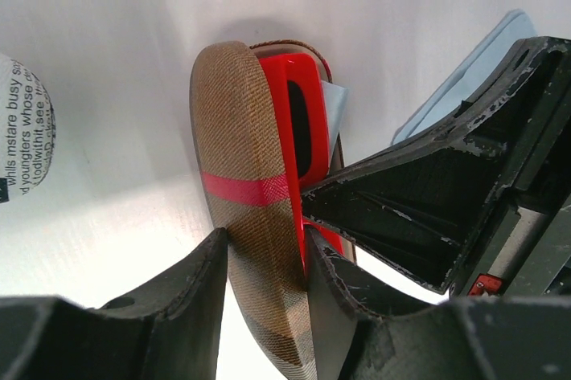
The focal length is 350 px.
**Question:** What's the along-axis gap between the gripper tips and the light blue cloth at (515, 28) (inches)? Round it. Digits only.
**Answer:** 6

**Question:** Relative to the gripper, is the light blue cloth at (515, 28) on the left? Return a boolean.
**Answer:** False

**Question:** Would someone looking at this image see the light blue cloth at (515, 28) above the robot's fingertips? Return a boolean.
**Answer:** True

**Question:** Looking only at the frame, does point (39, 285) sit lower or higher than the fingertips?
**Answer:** Lower

